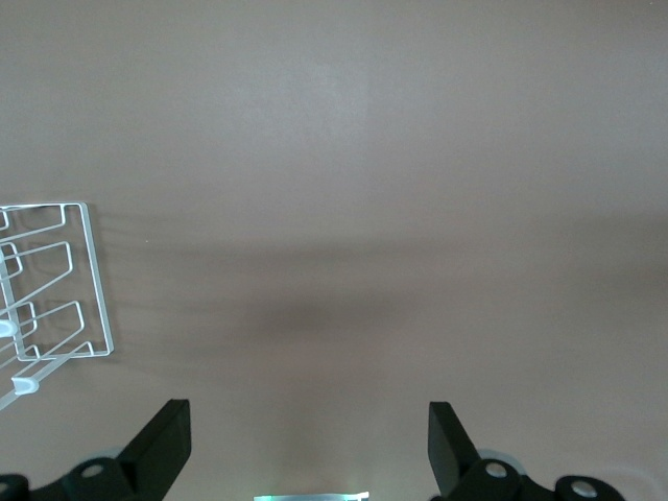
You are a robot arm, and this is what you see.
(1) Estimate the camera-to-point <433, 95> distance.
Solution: 53.9 cm
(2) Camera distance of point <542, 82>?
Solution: 54.1 cm
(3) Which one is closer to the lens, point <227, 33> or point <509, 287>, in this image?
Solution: point <227, 33>
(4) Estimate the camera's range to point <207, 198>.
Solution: 56.0 cm
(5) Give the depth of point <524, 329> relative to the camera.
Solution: 62.8 cm
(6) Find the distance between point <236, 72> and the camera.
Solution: 52.3 cm
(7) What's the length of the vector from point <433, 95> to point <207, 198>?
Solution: 33.8 cm
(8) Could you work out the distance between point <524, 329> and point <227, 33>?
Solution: 59.9 cm
